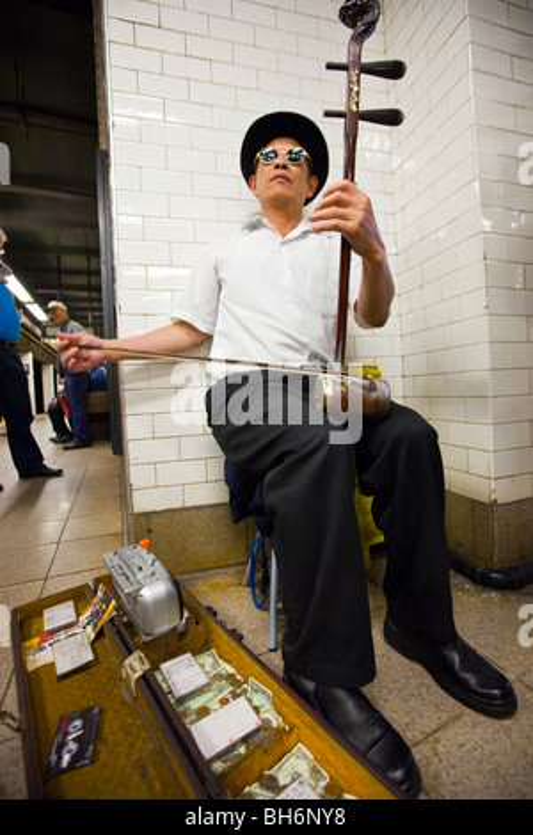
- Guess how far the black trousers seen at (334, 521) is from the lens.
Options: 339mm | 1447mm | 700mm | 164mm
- 700mm
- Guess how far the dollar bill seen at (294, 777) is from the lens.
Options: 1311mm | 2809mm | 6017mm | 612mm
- 612mm
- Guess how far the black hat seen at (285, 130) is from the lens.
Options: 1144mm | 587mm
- 1144mm
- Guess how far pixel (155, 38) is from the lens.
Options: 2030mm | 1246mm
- 1246mm
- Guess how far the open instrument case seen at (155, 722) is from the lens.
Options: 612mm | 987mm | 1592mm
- 612mm
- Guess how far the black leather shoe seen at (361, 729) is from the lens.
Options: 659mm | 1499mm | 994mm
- 659mm
